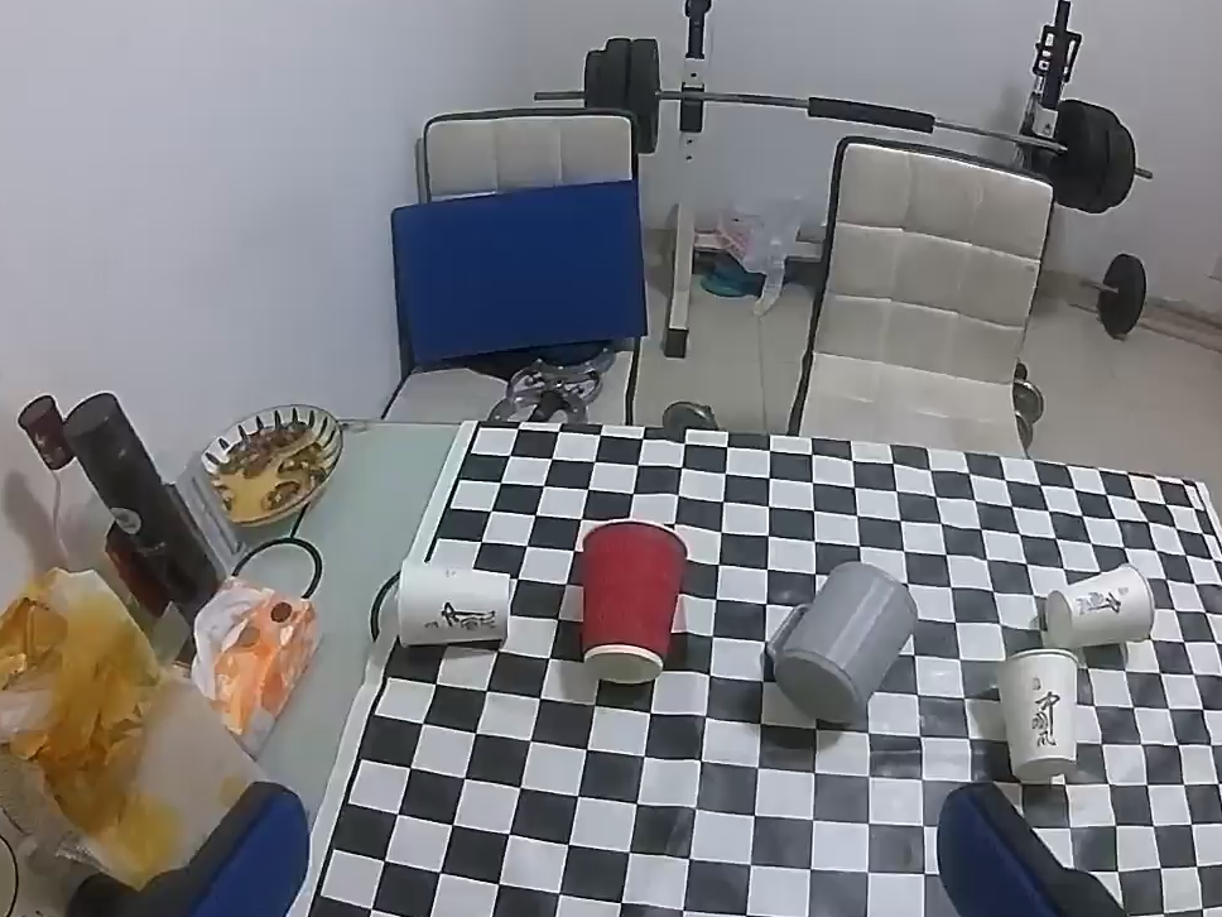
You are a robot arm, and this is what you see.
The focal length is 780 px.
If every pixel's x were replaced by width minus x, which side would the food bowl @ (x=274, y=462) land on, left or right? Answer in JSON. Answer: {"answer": "right"}
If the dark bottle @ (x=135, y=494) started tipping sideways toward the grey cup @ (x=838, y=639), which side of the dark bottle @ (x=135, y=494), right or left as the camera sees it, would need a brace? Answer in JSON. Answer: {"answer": "right"}
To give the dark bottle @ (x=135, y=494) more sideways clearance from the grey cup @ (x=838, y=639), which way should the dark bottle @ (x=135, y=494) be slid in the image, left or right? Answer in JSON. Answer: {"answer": "left"}
